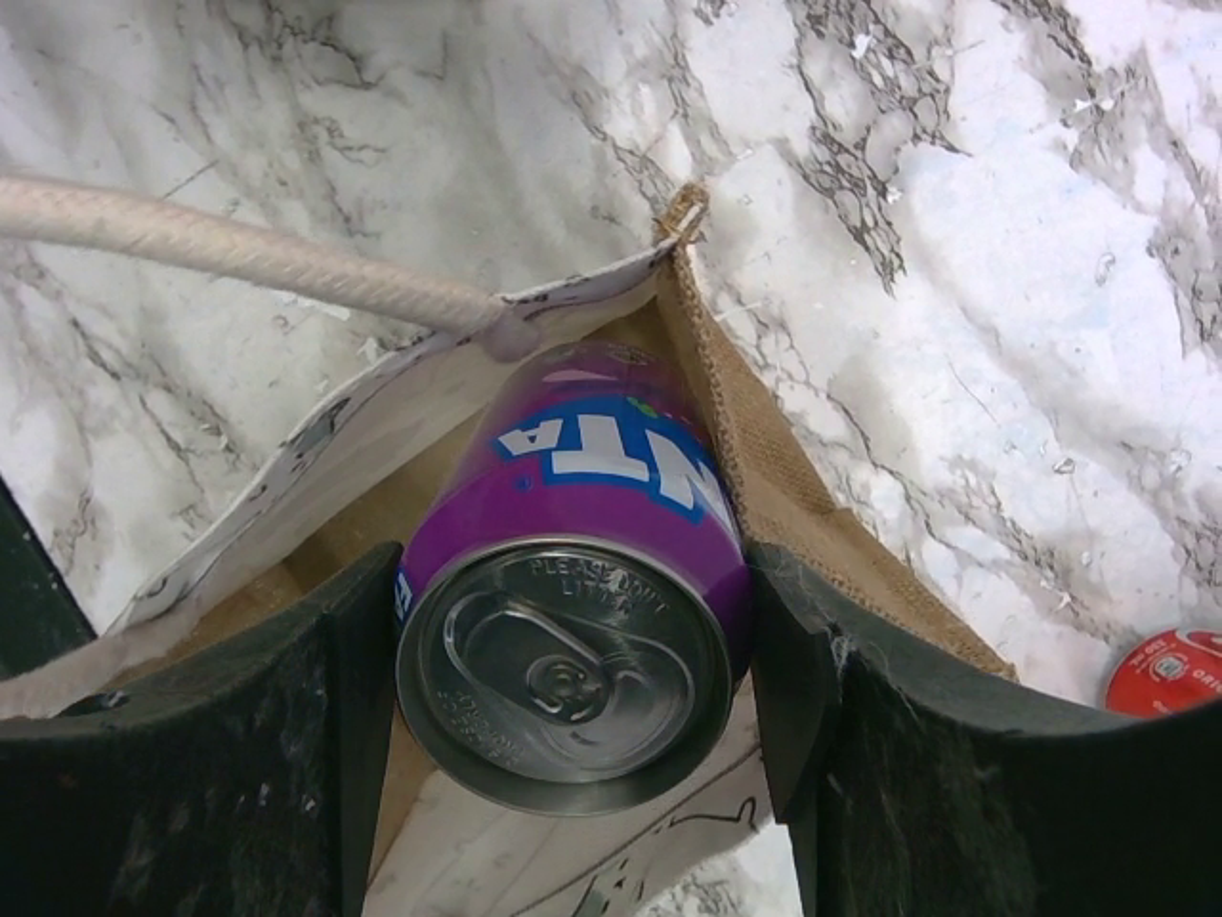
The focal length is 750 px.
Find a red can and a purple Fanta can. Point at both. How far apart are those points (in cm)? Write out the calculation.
Red can: at (1169, 673), depth ≈ 29.0 cm
Purple Fanta can: at (575, 587), depth ≈ 11.2 cm
Offset in the image plane ≈ 23.1 cm
Depth offset = 29.0 - 11.2 = 17.8 cm
Straight-line distance = √(offset in the image plane² + depth offset²) = √(23.1² + 17.8²) = 29.2 cm
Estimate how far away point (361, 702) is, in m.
0.109
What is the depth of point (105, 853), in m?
0.057
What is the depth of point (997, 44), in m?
0.276
